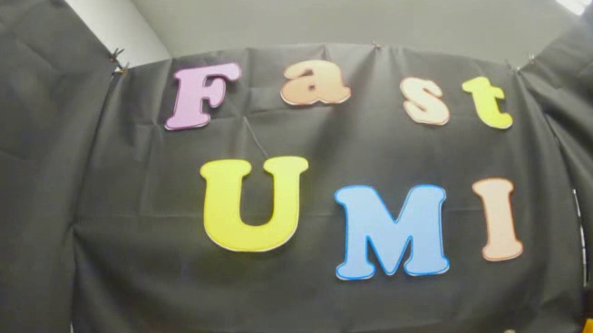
### Need depth of the spot at pixel 283,13 from the camera.
240.2 centimeters

### So how far away from us is the spot at pixel 75,147 in this picture?
91.2 centimeters

### Looking at this photo, would you say the spot at pixel 292,16 is nearer to the camera than the spot at pixel 336,170? (Y/N)
N

